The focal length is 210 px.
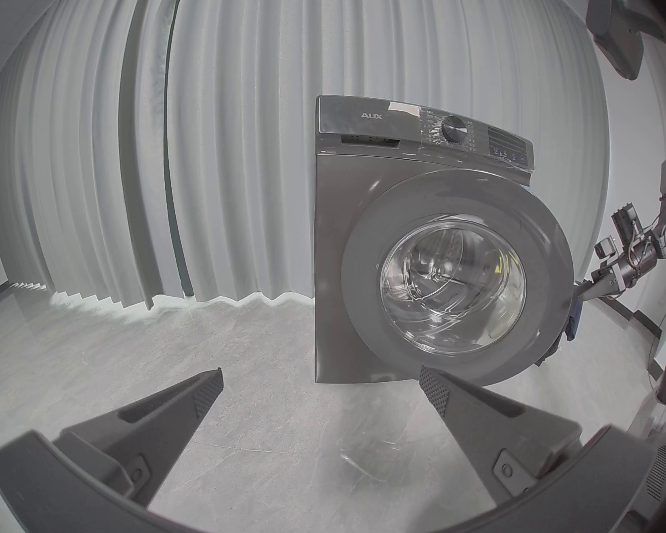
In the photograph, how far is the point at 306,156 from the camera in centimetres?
83.9

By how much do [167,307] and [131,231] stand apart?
47.9cm

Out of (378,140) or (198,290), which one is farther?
(198,290)

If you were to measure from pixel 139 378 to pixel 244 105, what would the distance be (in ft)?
3.997

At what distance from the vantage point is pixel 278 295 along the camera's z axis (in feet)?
3.682

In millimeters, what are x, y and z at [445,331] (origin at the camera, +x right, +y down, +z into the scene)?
(328, 186, 560)

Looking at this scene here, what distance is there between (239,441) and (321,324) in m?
0.429

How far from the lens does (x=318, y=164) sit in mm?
399

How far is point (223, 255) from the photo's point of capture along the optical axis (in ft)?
3.190

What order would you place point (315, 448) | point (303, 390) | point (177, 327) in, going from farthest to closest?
point (177, 327), point (303, 390), point (315, 448)

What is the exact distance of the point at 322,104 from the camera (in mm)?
350

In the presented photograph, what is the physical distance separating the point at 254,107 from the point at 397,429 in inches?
51.49

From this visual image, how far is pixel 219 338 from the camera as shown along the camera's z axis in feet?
2.772

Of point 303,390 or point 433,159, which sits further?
point 303,390

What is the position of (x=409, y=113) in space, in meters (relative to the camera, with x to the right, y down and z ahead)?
(0.162, -0.313, 0.364)

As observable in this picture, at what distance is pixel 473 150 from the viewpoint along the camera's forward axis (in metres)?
0.390

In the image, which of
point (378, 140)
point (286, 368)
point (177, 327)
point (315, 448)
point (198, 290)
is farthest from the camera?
point (198, 290)

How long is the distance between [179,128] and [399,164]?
968mm

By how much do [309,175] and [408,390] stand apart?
3.081 ft

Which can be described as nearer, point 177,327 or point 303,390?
point 303,390

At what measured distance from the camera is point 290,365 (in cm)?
75.2

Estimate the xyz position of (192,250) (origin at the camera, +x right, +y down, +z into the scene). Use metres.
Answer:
(-0.709, -0.080, 0.929)

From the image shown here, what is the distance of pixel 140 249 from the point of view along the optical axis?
81.2cm
